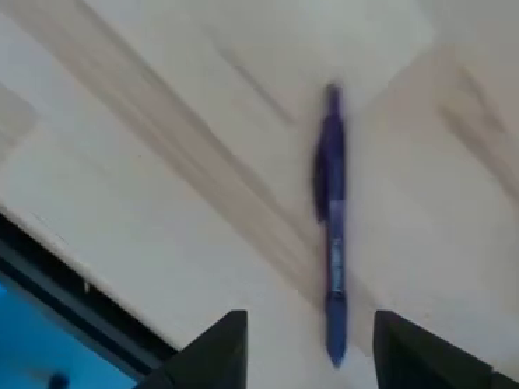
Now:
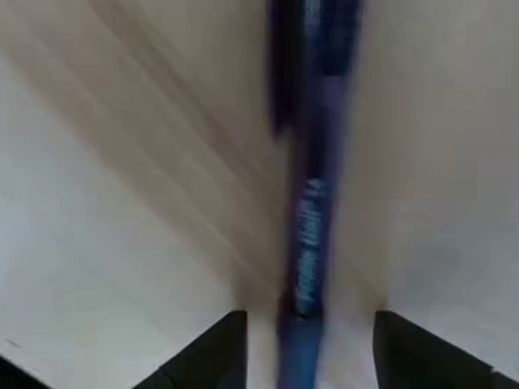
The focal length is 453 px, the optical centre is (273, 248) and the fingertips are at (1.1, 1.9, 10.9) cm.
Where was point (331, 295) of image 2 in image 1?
[349, 289]
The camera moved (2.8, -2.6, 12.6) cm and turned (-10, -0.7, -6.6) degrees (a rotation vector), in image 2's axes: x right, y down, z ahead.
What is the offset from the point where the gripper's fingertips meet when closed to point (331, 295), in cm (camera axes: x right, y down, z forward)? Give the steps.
In image 1: (349, 289)
Lens distortion: small
Without the rotation = (349, 289) rotated by (10, 0.7, 6.6) degrees = (354, 219)
Shift in y = 219 - 295 = -76 px
Pixels from centre = 219 - 248 = -29 px
Depth = (focal length * move down - pixels from centre * move ahead) / shift = (453 * (-2.6) - (-29) * 12.6) / (-76) = (-1177.8 - (-365.4)) / (-76) = -812.4 / (-76) = 10.7 cm
Right of the camera = (x - centre x) * depth / focal length = (331 - 273) * 10.7 / 453 = 1.4 cm
Down from the camera = (y - centre y) * depth / focal length = (295 - 248) * 10.7 / 453 = 1.1 cm
From the fingertips = (right, down, depth) - fingertips = (1.4, 1.1, 10.7) - (1.1, 1.9, 10.9) = (0.3, -0.8, -0.2) cm
If I closed now, would that point be between the fingertips? yes
